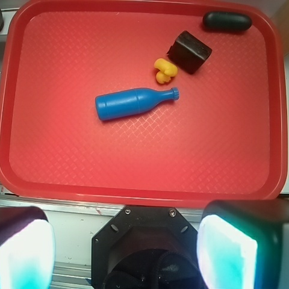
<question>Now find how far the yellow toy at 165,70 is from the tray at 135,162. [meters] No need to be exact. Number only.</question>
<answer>0.15</answer>
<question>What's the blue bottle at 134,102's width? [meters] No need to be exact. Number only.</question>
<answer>0.04</answer>
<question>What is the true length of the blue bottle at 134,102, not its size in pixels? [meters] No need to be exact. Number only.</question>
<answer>0.13</answer>
